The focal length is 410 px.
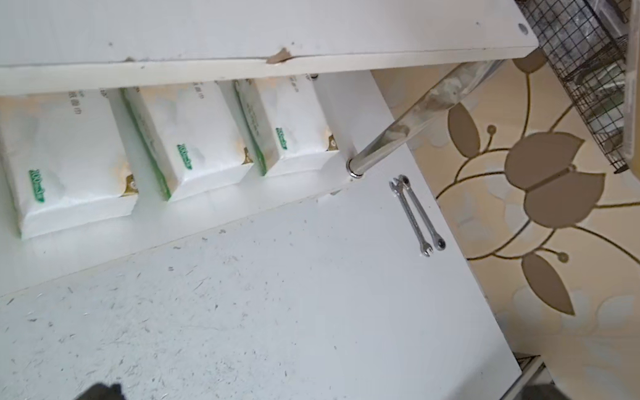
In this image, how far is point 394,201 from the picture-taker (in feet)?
2.329

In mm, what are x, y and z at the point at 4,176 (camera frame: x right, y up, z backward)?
(-278, 21, -366)

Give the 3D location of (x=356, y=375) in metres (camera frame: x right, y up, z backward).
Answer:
(0.048, -0.210, -0.550)

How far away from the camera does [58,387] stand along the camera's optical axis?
1.279 ft

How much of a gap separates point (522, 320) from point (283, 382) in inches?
19.43

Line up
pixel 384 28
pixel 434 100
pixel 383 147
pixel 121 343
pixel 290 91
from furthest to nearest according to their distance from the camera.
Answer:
pixel 383 147
pixel 290 91
pixel 434 100
pixel 121 343
pixel 384 28

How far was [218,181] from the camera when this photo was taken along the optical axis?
44.8 cm

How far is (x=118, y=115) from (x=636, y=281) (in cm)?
73.5

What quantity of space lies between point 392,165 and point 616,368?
0.464m

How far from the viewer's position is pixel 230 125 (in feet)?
1.453

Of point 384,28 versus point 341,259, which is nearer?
point 384,28

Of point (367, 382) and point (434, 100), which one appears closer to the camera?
point (434, 100)

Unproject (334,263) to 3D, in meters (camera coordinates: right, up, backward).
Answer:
(0.021, -0.083, -0.598)

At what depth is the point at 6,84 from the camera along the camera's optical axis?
0.450ft

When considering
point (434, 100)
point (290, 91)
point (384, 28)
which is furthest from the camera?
point (290, 91)

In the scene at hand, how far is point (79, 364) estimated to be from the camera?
15.89 inches

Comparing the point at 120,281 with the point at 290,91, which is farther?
the point at 290,91

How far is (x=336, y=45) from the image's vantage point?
225 millimetres

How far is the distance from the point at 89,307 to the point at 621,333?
0.741 metres

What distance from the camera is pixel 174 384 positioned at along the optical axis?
17.28 inches

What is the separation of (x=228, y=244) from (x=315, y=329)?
0.496ft

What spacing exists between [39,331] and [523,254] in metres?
0.713

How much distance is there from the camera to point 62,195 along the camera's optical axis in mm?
334
